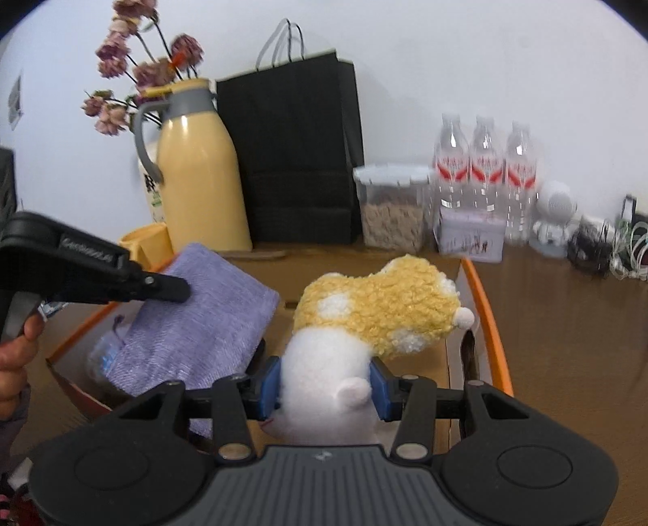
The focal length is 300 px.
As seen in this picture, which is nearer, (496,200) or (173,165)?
(173,165)

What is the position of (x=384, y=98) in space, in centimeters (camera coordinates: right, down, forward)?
(10.8, -35.3, 46.0)

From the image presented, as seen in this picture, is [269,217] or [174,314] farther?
[269,217]

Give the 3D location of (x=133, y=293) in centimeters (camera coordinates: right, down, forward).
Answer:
(-12.3, 0.1, 16.5)

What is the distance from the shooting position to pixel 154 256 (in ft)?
1.454

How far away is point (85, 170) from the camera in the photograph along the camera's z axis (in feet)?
2.644

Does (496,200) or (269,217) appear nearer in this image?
(496,200)

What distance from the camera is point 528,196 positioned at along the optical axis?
1.335 feet

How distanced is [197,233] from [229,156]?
5.05 inches

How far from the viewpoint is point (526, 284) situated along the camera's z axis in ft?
1.147

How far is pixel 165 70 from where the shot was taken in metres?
0.362

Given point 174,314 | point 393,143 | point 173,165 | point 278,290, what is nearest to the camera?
point 174,314

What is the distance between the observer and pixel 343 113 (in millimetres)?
397

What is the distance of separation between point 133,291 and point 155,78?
45.3 centimetres

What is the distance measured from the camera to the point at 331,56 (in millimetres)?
347

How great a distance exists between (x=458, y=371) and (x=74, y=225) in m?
1.509

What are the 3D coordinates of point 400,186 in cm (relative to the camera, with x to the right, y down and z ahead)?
(10.7, -15.0, 40.1)

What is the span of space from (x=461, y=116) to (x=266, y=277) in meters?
0.437

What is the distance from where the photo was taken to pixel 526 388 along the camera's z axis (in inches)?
8.05

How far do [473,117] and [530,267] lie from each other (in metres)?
0.280

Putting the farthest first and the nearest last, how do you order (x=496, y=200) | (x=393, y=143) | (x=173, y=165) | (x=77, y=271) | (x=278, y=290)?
1. (x=393, y=143)
2. (x=496, y=200)
3. (x=173, y=165)
4. (x=278, y=290)
5. (x=77, y=271)

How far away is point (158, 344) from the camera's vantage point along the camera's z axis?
0.193 metres

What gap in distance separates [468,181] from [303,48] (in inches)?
15.95
